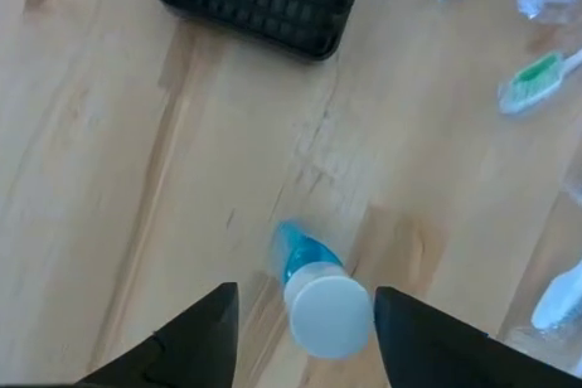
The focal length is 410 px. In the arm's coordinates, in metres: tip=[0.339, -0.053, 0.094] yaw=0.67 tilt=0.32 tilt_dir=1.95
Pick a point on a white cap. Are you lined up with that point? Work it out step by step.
White cap: pixel (340, 328)
Spot straight below the gripper: (276, 265)
Error right in the picture ~ 0.007 m
Error up in the picture ~ -0.006 m
Picture right, in the arm's axes = (cos(yaw), sin(yaw)) = (cos(0.67), sin(0.67)) = (0.784, 0.621)
Picture up, in the arm's axes = (-sin(yaw), cos(yaw)) = (-0.621, 0.784)
Move = error right * picture right + error up * picture up = 0.007 * (0.784, 0.621) + (-0.006) * (-0.621, 0.784) = (0.009, 0.000) m
New position = tip + move = (0.339, -0.053) + (0.009, 0.000) = (0.348, -0.053) m
Length of the move = sqrt(0.009**2 + 0.000**2) = 0.009 m
Lined up (within 0.02 m)? 0.009 < 0.02, so yes
